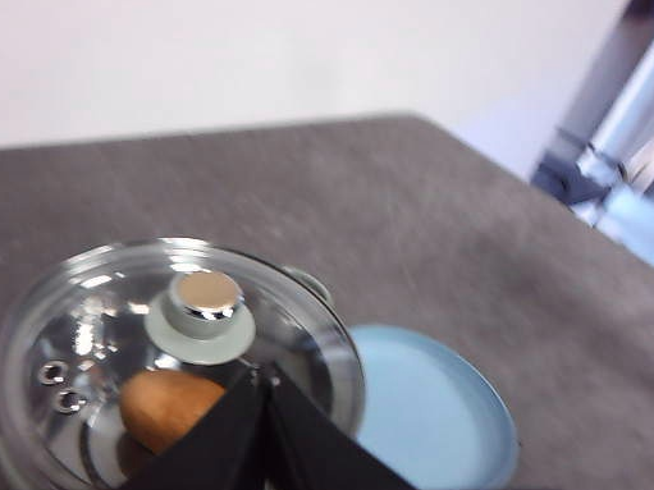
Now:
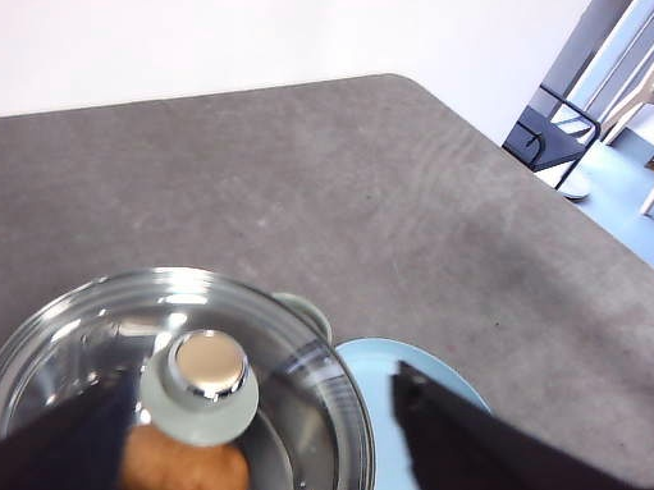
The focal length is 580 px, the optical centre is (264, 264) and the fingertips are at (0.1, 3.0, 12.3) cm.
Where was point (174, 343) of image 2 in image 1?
[177, 278]
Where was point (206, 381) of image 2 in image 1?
[204, 307]
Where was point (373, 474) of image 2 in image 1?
[362, 399]
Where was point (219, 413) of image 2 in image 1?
[215, 340]
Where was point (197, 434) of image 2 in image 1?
[195, 355]
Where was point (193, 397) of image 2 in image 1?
[192, 318]
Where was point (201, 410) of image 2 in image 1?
[199, 336]
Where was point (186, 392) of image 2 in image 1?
[185, 314]
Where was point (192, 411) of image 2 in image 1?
[191, 337]
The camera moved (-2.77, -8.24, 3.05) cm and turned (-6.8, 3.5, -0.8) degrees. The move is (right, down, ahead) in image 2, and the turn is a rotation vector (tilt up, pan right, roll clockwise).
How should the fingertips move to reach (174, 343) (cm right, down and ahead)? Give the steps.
Same point in image 1: (177, 278)
Lens distortion: small
With the camera's turn undone = (177, 278) rotated by (6.8, -3.5, 0.8) degrees = (140, 207)
Parallax in y = 207 − 343 = -136 px
Pixels from centre = 207 − 264 = -57 px
Depth = (focal length × move down − pixels from centre × move ahead) / parallax = (580 × (-8.24) − (-57) × 3.05) / (-136) = (-4779.2 − (-173.85)) / (-136) = -4605.35 / (-136) = 33.9 cm
Right of the camera = (x − centre x) × depth / focal length = (174 − 264) × 33.9 / 580 = -5.3 cm
Down from the camera = (y − centre y) × depth / focal length = (343 − 264) × 33.9 / 580 = 4.6 cm
From the fingertips = (right, down, depth) − fingertips = (-5.3, 4.6, 33.9) − (0.1, 3.0, 12.3) = (-5.4, 1.6, 21.6) cm
Between the fingers? no
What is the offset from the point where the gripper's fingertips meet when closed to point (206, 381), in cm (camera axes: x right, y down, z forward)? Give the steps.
Same point in image 1: (204, 307)
Lens distortion: small
With the camera's turn undone = (204, 307) rotated by (6.8, -3.5, 0.8) degrees = (168, 237)
Parallax in y = 237 − 381 = -144 px
Pixels from centre = 237 − 264 = -27 px
Depth = (focal length × move down − pixels from centre × move ahead) / parallax = (580 × (-8.24) − (-27) × 3.05) / (-144) = (-4779.2 − (-82.35)) / (-144) = -4696.85 / (-144) = 32.6 cm
Right of the camera = (x − centre x) × depth / focal length = (206 − 264) × 32.6 / 580 = -3.3 cm
Down from the camera = (y − centre y) × depth / focal length = (381 − 264) × 32.6 / 580 = 6.6 cm
From the fingertips = (right, down, depth) − fingertips = (-3.3, 6.6, 32.6) − (0.1, 3.0, 12.3) = (-3.4, 3.6, 20.3) cm
Between the fingers? no
